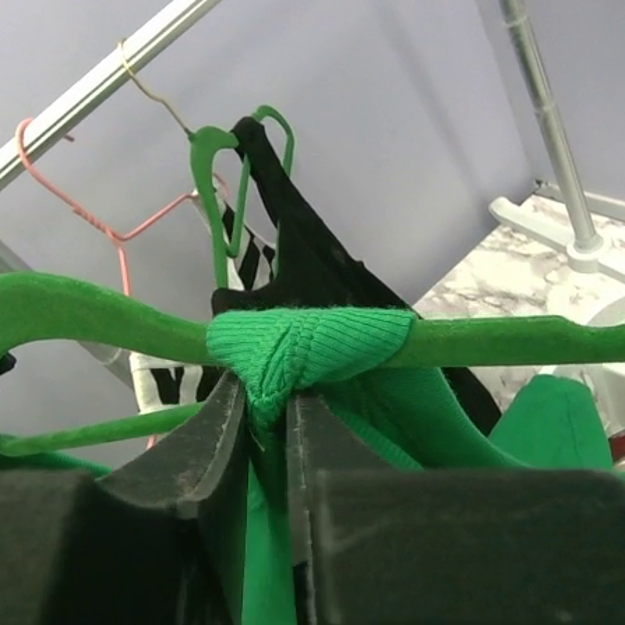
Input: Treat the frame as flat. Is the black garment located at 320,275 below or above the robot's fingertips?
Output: Above
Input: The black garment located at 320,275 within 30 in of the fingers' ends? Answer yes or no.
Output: Yes
